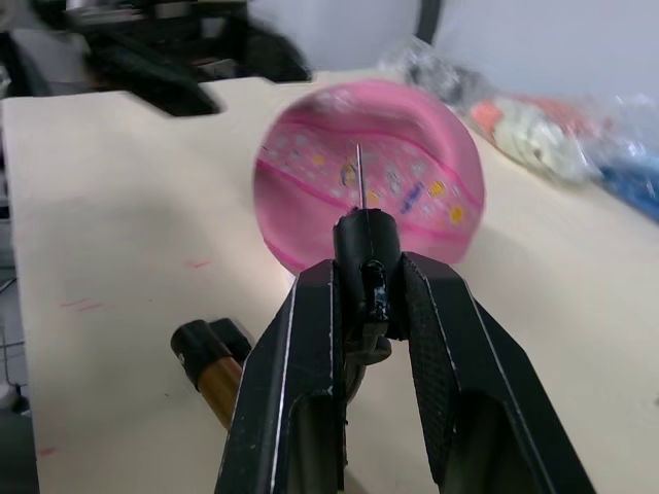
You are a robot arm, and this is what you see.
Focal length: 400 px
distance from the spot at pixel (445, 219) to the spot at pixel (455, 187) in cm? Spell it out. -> two centimetres
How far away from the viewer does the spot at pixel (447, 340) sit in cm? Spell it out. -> six centimetres
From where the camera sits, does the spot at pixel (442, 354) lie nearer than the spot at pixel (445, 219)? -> yes
